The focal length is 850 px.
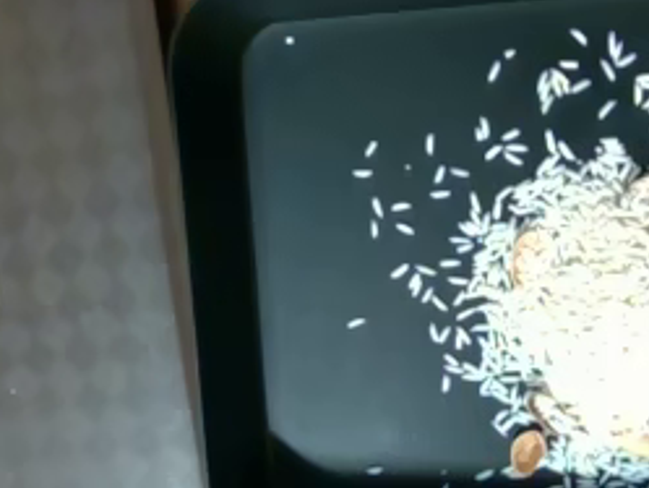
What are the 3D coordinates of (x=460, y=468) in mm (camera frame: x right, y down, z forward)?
(46, 76, 286)

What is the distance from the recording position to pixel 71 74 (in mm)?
289

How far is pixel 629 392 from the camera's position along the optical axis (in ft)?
0.861

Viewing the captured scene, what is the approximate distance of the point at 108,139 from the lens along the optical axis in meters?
0.290

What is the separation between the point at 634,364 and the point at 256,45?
0.155 m

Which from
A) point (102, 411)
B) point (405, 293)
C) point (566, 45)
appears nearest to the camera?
point (566, 45)

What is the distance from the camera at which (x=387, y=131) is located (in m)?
0.273

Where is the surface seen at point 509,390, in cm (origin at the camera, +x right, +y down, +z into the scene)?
(6.1, 4.8, 27.8)

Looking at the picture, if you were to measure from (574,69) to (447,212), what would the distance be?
0.191 ft

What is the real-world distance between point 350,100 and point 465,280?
0.069 metres

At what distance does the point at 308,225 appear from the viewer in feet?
0.926

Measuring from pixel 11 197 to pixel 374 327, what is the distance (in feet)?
0.448

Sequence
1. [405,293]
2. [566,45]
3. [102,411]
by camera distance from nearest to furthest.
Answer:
[566,45]
[405,293]
[102,411]

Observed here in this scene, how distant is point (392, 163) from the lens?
0.274 m

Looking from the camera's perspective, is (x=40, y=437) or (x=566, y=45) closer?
(x=566, y=45)

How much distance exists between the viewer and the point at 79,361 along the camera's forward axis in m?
0.305

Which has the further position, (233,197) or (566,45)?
(233,197)

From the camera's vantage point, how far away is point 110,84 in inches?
11.29

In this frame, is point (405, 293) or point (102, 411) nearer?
point (405, 293)

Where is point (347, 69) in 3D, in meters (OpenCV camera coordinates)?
(0.007, -0.056, 0.272)

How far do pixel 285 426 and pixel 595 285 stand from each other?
0.376 ft

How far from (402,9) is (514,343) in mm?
112

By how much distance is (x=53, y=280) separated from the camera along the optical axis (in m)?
0.302
